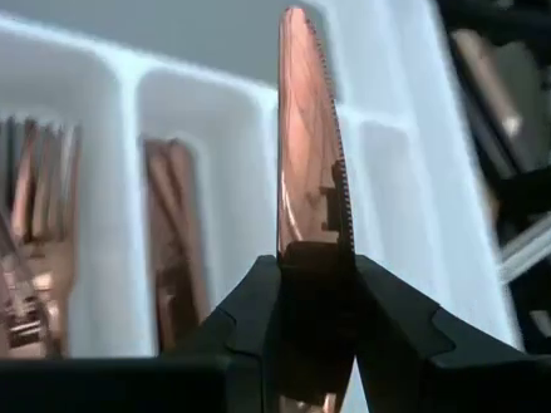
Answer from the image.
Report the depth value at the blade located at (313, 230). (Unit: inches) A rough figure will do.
Approximately 4 in.
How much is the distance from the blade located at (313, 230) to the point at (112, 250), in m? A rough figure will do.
Approximately 0.07 m.
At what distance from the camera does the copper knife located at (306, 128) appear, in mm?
Approximately 96 mm.
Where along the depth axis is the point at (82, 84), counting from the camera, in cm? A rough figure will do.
Approximately 14 cm.
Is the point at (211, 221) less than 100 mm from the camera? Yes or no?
No.
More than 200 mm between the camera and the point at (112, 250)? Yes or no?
No.
